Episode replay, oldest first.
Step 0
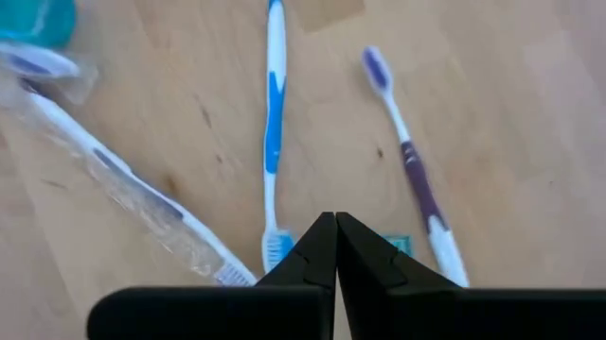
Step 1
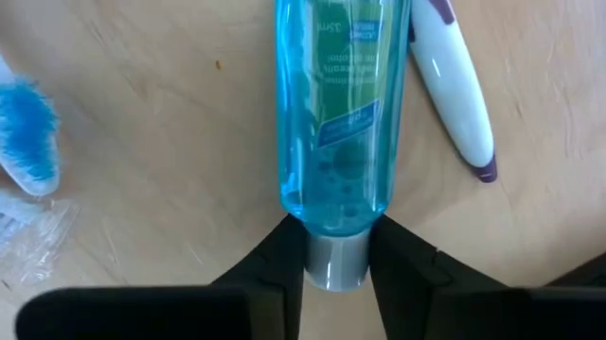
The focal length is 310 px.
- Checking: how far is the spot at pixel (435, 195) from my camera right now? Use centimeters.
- 11.1 cm
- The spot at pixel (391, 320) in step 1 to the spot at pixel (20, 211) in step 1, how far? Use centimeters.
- 11.1 cm
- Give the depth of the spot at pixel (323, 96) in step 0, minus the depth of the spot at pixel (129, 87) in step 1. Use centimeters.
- 11.6 cm
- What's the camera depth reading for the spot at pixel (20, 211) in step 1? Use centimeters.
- 9.0 cm
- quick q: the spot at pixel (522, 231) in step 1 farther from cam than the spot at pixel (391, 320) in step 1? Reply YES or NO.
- YES
